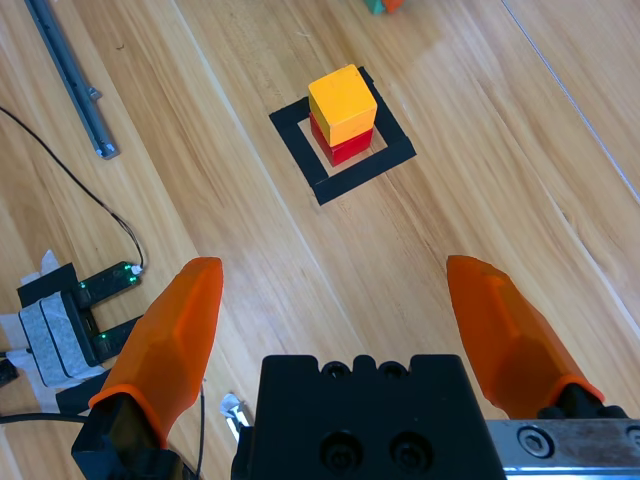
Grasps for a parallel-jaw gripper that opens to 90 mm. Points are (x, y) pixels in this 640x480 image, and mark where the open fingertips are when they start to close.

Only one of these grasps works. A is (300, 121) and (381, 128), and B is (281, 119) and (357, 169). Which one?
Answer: A

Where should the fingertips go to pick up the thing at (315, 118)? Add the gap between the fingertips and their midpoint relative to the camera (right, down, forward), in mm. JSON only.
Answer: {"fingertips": [[318, 70], [364, 160]], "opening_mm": 89, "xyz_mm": [18, -111, 324]}

